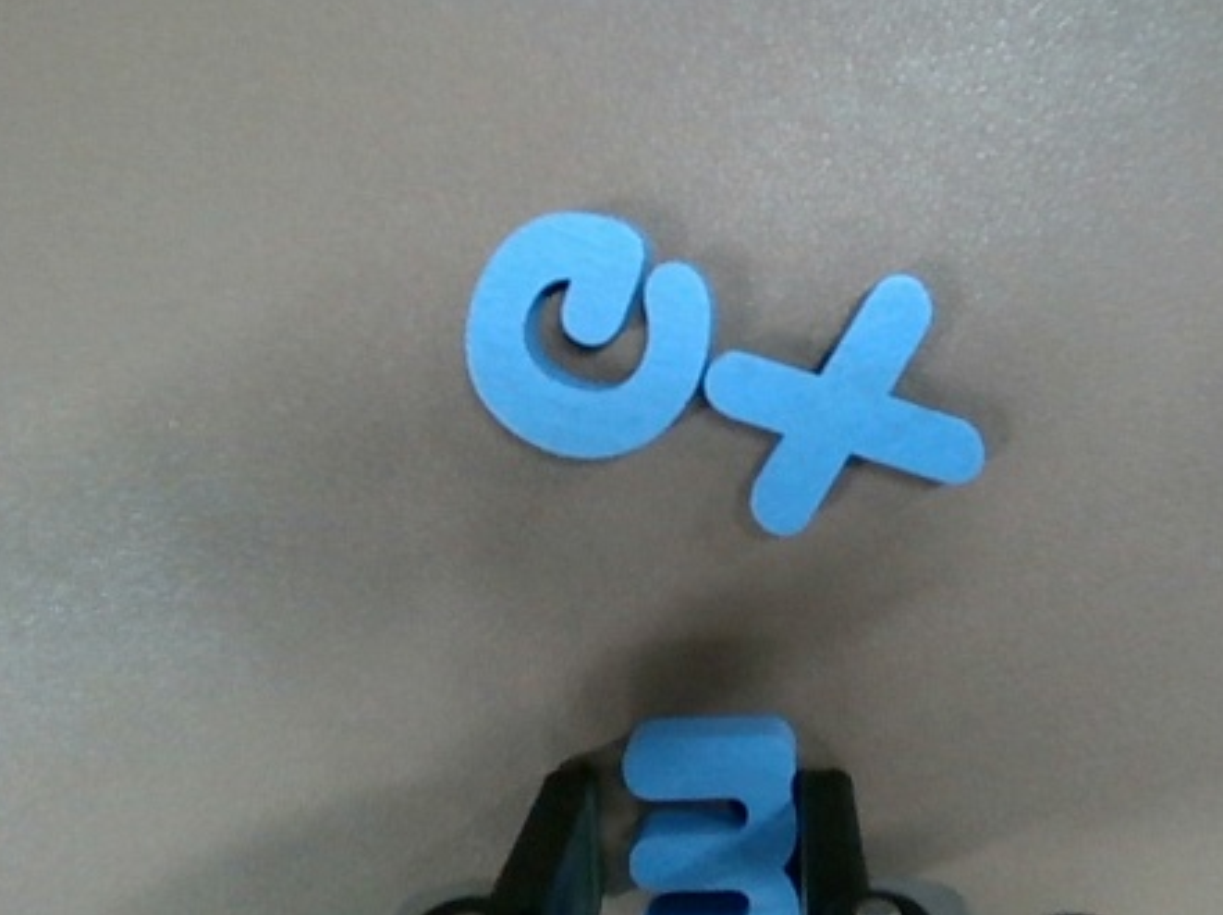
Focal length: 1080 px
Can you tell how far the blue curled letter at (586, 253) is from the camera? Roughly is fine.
14cm
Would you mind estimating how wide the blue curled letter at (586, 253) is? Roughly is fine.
3cm
